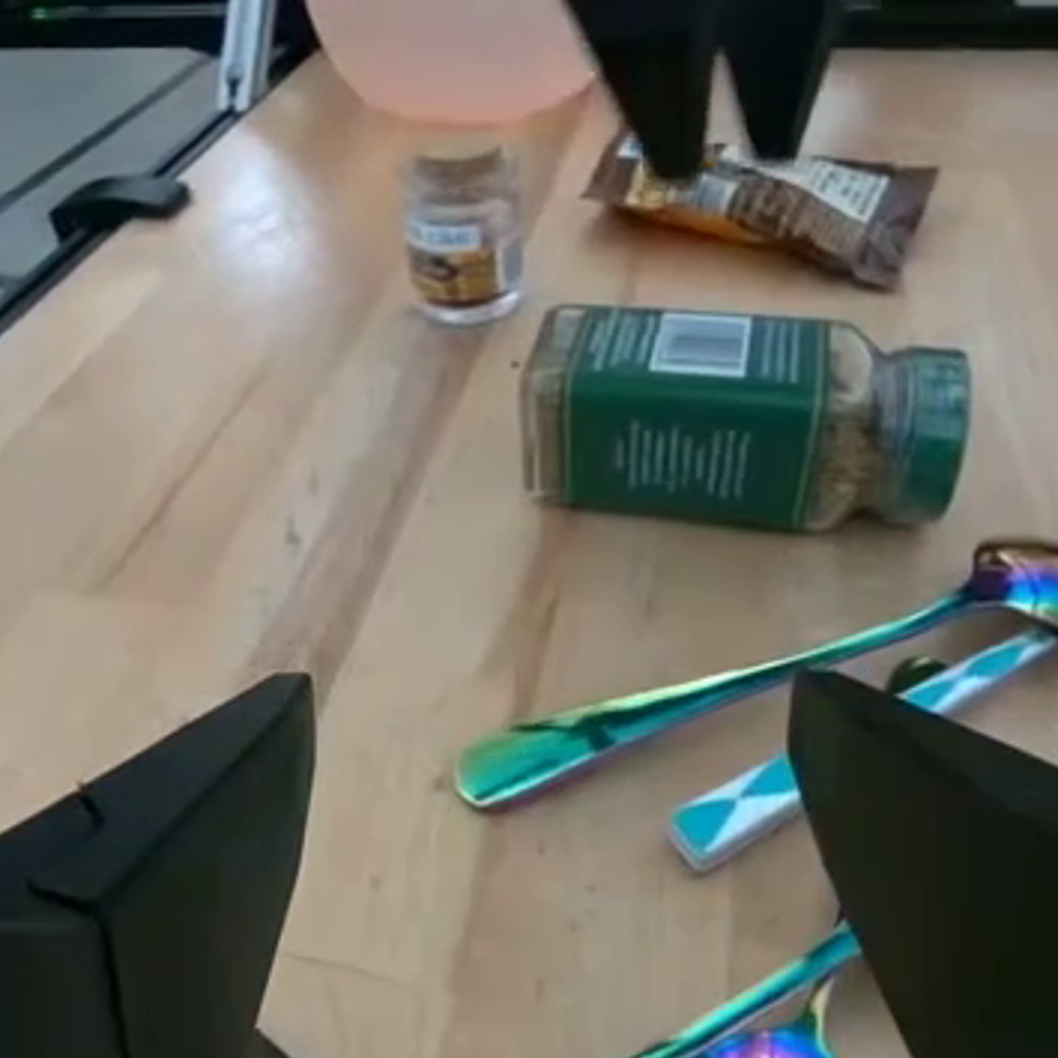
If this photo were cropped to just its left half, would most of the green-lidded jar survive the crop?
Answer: no
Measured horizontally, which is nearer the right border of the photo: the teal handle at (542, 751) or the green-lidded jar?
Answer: the green-lidded jar
